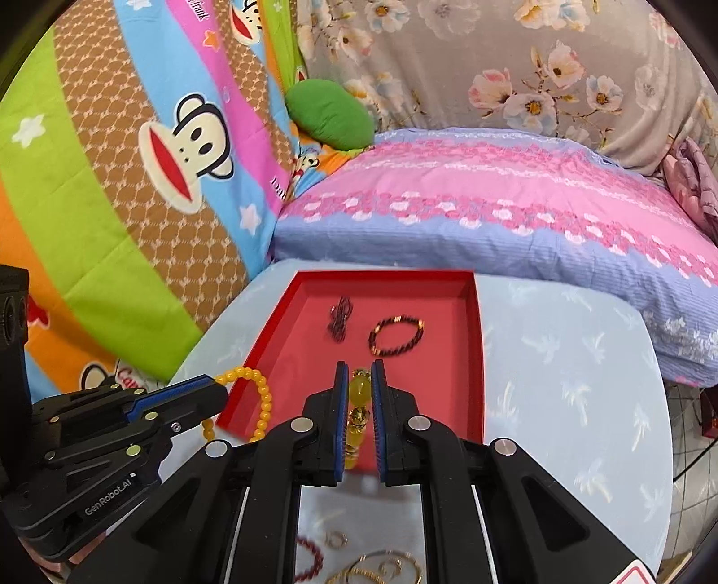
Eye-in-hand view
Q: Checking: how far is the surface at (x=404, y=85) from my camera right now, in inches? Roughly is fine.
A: It's 33 inches away.
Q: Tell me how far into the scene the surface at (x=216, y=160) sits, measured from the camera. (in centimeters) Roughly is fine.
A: I'd say 39 centimeters.
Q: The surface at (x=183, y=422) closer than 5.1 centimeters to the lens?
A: no
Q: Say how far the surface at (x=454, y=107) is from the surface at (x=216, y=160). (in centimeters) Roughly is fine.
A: Close to 91 centimeters.
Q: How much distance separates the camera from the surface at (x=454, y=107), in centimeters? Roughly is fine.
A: Around 84 centimeters.
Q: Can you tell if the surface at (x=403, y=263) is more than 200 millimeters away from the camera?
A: yes
